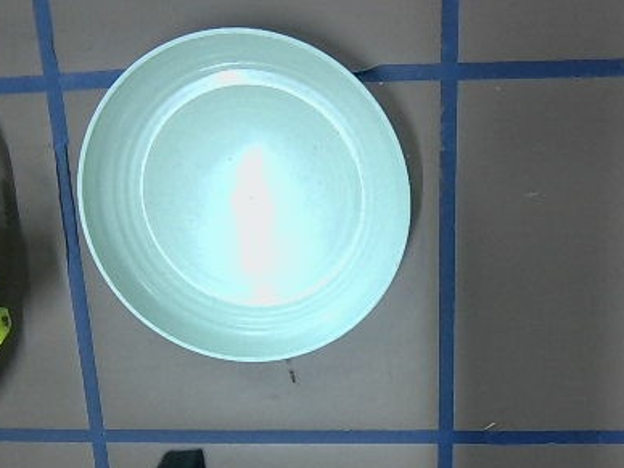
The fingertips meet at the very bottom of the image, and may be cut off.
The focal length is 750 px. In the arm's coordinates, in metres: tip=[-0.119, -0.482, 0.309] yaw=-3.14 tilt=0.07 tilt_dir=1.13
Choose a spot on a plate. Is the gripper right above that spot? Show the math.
Plate: pixel (245, 201)
Spot straight below the gripper: (422, 206)
Offset right in the picture ≈ -0.109 m
Offset up in the picture ≈ 0.005 m
Picture right, in the arm's axes = (cos(yaw), sin(yaw)) = (cos(-3.14), sin(-3.14)) = (-1.000, -0.002)
Picture up, in the arm's axes = (-sin(yaw), cos(yaw)) = (0.002, -1.000)
Move = offset right × picture right + offset up × picture up = -0.109 × (-1.000, -0.002) + 0.005 × (0.002, -1.000) = (0.109, -0.005) m
Target = tip + move = (-0.119, -0.482) + (0.109, -0.005) = (-0.010, -0.487) m
Length of the move = √(0.109² + (-0.005)²) = 0.109 m
Lined up (within 0.02 m)? 0.109 ≥ 0.02, so no
